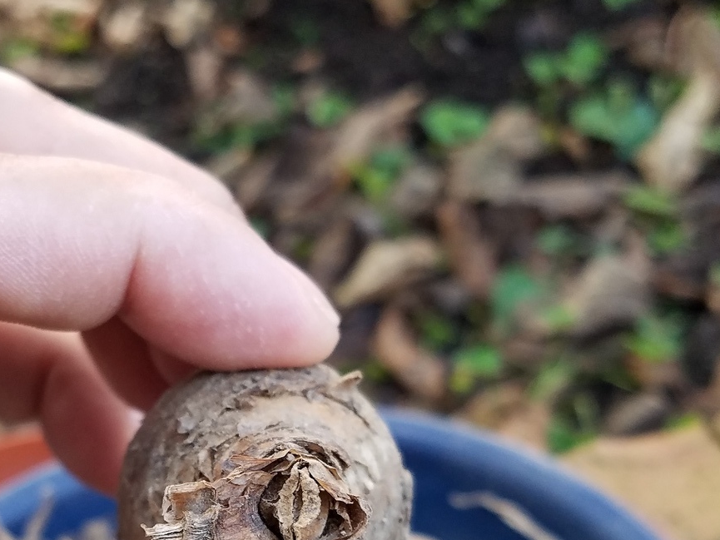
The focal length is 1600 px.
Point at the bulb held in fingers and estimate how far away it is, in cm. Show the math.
Pixel: (262, 500)
Edges: (118, 507), (409, 487)
Apparent span = sqrt((409 - 118)**2 + (507 - 487)**2) = 292 px
Real span ~ 3.4 cm
Distance = focal length * real span / apparent span = 1600 * 3.4 / 292 = 18.6 cm
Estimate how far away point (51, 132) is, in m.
0.226
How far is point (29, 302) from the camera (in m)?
0.204
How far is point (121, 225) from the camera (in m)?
0.203
